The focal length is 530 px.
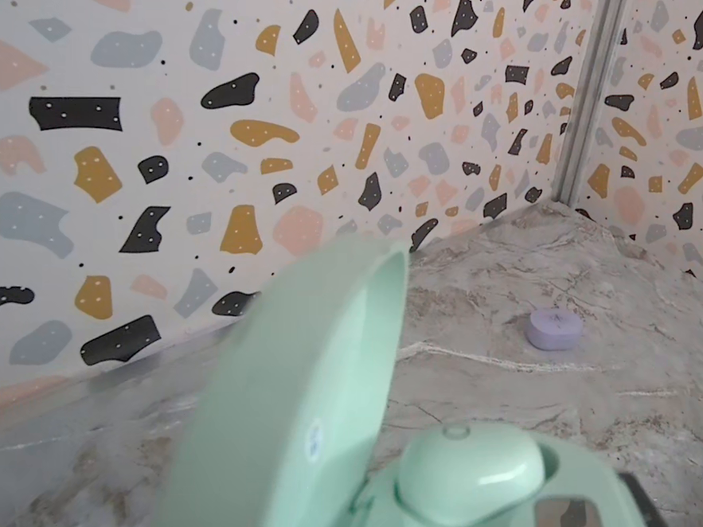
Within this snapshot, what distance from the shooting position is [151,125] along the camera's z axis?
46.1 centimetres

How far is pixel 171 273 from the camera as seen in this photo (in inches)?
21.07

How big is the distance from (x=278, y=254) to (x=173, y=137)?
0.528ft

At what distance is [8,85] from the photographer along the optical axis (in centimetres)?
40.0

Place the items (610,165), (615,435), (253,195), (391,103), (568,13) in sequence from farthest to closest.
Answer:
(610,165)
(568,13)
(391,103)
(253,195)
(615,435)

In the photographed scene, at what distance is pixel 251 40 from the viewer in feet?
1.537

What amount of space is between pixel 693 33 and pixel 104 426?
79.0cm

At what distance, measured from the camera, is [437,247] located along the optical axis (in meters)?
0.704

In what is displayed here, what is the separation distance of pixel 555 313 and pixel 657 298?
18.8 centimetres

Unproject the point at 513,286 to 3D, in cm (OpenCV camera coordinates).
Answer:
(19.9, 2.7, 63.2)

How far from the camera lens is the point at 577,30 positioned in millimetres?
715

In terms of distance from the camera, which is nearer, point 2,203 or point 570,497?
point 570,497

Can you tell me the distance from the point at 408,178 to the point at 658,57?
429 mm

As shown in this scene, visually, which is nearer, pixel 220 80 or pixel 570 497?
pixel 570 497

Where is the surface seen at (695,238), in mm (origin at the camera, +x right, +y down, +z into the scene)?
(525, -31, 723)

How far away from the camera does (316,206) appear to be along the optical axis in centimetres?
59.2

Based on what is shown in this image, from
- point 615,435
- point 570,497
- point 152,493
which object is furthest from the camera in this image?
point 615,435

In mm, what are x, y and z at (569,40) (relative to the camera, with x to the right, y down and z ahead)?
(317, -305, 713)

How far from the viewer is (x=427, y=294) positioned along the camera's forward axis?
0.614 meters

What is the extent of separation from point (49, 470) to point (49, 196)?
17.5 centimetres

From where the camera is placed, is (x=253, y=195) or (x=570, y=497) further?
(x=253, y=195)

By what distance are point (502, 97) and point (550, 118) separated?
5.37 inches

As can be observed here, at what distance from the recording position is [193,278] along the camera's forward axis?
54.9 cm
